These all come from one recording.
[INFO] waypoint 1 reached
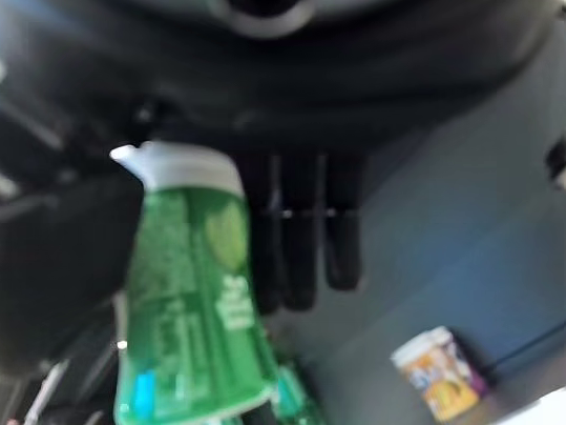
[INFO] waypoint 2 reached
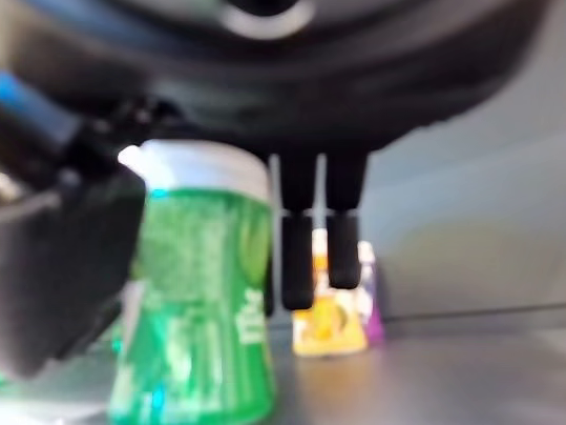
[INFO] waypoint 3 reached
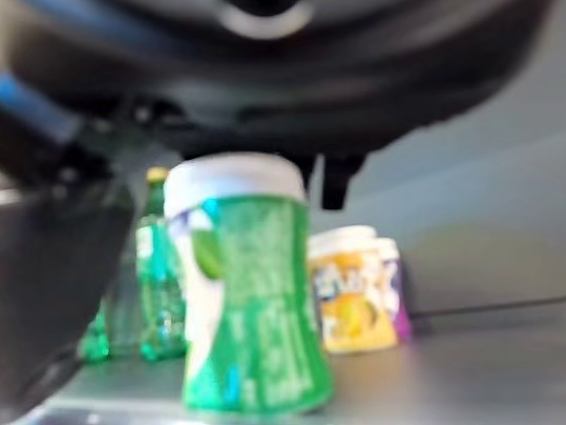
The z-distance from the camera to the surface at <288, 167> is 3.8 inches.
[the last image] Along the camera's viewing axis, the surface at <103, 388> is 8.9 inches out.
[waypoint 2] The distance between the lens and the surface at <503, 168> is 8.9 inches.
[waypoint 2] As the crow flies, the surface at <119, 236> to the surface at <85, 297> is 0.6 inches.
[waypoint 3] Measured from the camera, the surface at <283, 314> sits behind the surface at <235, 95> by 1.5 inches.
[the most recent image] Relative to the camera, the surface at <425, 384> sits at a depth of 4.5 inches.
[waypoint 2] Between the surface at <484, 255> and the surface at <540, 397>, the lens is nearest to the surface at <540, 397>.
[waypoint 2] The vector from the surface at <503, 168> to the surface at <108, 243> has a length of 10.2 inches.
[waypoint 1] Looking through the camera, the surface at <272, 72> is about 2.0 inches away.
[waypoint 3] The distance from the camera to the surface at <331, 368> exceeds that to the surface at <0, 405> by 3.5 inches.
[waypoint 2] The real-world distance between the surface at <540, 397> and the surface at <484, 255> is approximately 6.2 inches.
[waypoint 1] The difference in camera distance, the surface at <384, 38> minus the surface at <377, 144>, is -0.8 inches.
